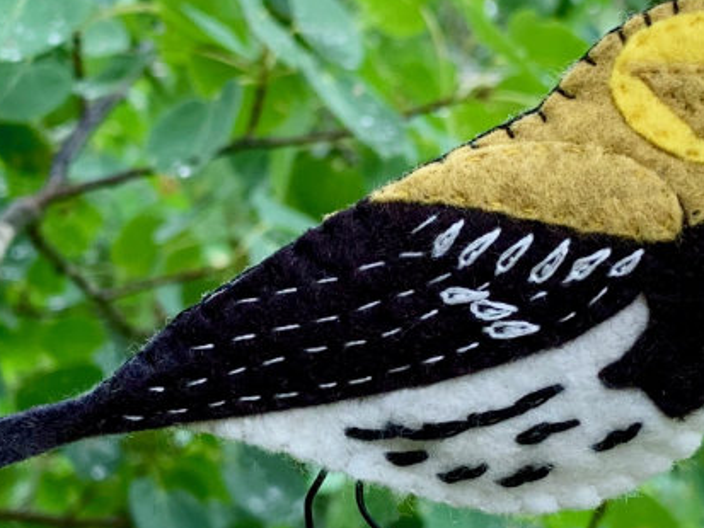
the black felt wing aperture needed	2 cm
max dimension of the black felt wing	6 cm
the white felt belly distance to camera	15 cm
